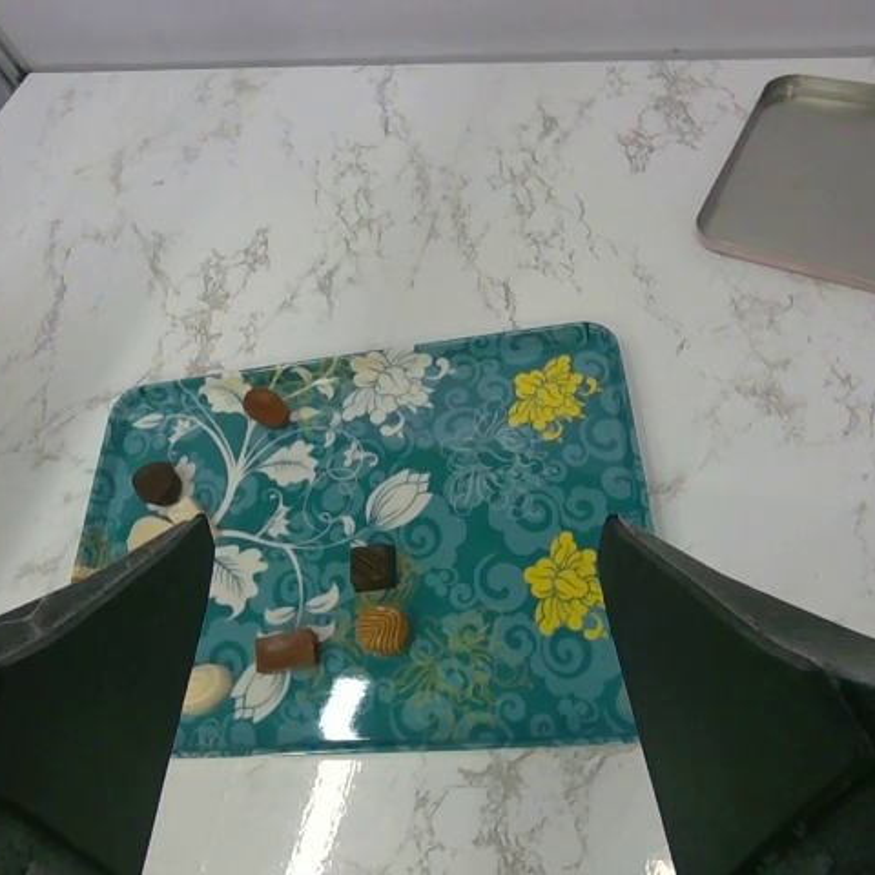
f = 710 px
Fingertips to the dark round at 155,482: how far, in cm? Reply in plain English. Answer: The distance from the fingertips to the dark round at 155,482 is 38.3 centimeters.
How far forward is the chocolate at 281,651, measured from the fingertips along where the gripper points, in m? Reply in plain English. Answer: Only counting the approach direction, the chocolate at 281,651 is forward of the fingertip plane by 0.095 meters.
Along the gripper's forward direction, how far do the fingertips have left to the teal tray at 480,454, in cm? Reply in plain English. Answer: Along where the gripper points, the separation between its tips and the teal tray at 480,454 is 21.2 centimeters.
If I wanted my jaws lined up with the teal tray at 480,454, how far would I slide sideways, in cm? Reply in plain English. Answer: In the left-right direction, the teal tray at 480,454 is displaced from the claw by 4.9 centimeters to the right.
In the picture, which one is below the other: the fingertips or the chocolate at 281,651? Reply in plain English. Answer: In the picture, the chocolate at 281,651 is below the fingertips.
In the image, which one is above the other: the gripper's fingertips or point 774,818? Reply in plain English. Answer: The gripper's fingertips appear above point 774,818 in the image.
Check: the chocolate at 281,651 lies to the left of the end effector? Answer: Yes
